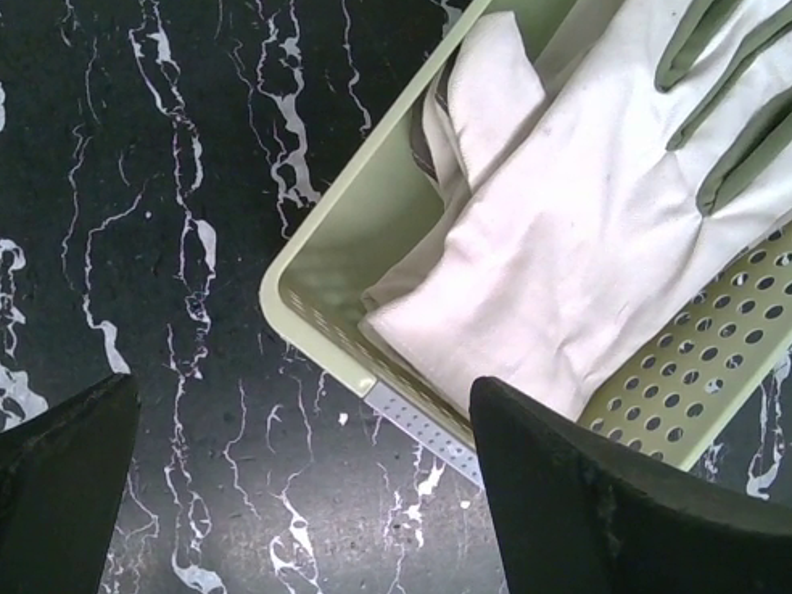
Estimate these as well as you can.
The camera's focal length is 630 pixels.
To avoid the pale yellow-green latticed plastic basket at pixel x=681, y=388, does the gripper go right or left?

left

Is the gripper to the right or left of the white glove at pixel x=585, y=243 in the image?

left

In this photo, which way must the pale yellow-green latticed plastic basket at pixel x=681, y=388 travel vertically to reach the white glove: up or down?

up

